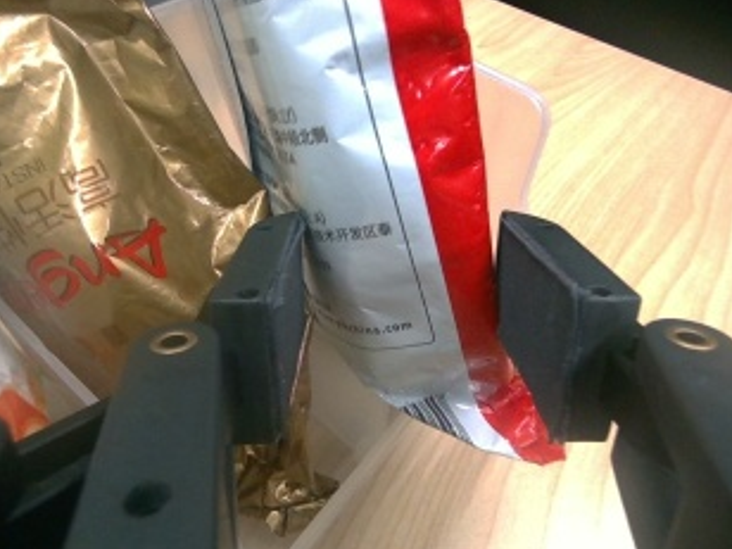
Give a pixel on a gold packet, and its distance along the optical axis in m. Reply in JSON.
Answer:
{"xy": [79, 186], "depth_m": 0.120}

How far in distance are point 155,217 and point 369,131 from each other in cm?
6.4

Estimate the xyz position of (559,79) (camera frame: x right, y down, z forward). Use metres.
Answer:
(0.131, -0.132, 0.347)

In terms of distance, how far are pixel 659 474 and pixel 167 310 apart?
0.108 m

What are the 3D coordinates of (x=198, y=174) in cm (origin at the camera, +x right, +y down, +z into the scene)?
(-4.2, -2.5, 12.8)

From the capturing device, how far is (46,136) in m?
0.117

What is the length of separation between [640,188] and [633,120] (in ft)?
0.227

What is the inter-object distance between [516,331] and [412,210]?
31mm

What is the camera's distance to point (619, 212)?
0.877 feet

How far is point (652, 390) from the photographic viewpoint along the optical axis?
66mm

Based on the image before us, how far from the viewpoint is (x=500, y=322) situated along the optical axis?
0.107 m

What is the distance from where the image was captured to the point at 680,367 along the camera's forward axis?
6.6 cm

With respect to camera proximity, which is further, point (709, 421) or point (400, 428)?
point (400, 428)

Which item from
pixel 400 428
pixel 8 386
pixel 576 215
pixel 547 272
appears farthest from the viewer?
pixel 576 215

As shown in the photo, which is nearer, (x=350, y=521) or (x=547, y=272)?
(x=547, y=272)

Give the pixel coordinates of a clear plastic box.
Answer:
(521, 108)

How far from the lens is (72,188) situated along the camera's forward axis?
120 millimetres

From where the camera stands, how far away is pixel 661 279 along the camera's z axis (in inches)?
9.46

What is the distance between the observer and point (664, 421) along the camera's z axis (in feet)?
0.206
